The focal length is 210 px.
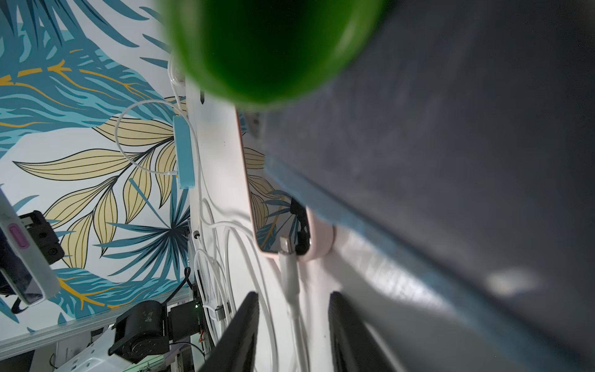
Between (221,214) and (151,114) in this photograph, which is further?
(151,114)

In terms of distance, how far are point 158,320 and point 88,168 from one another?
39.7 cm

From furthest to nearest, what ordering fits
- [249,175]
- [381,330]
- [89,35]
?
[89,35], [249,175], [381,330]

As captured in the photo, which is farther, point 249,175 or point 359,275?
point 249,175

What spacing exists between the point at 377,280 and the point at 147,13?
0.669m

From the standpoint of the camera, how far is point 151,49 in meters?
0.504

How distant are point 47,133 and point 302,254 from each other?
67.2 cm

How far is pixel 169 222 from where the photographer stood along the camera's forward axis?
26.81 inches

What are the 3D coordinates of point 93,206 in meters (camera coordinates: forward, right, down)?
(0.558, -0.533, 0.060)

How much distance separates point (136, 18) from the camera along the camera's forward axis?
18.53 inches

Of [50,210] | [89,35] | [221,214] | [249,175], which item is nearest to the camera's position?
[249,175]

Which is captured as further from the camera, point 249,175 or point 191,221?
point 191,221

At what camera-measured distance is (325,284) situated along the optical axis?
0.104 m

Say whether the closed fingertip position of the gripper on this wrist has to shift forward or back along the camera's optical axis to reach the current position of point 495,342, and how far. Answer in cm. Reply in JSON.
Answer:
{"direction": "back", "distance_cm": 4.5}

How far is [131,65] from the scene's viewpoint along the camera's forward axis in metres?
0.495

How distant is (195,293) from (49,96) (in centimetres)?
51.2

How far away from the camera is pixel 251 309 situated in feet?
0.266

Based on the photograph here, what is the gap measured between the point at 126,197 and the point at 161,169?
0.387ft

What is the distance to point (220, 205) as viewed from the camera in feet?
0.911

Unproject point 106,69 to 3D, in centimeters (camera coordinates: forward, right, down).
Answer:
(47.5, -42.5, -24.1)

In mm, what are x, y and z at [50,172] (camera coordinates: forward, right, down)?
(489, -569, -23)

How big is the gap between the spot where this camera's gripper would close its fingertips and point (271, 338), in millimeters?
92

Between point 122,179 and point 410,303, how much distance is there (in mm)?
712

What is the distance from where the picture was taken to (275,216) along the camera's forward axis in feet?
0.405

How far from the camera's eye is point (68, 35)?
42.8cm

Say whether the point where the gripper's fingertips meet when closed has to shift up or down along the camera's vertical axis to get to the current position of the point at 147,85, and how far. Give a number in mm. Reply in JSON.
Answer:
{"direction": "up", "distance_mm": 278}

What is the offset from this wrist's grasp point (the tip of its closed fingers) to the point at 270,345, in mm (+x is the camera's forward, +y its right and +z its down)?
(68, -18, 68)
